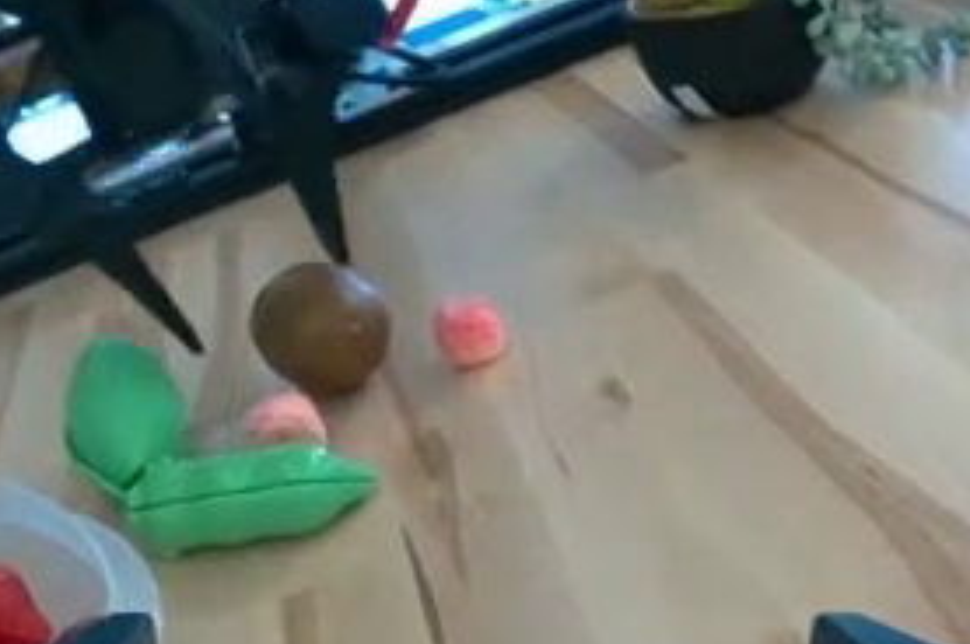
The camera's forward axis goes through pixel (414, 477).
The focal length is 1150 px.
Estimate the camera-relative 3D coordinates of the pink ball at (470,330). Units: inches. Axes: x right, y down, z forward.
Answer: (0.9, -2.1, 16.8)
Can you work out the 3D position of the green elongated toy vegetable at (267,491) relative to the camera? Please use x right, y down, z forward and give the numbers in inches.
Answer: (-1.8, 0.2, 14.8)
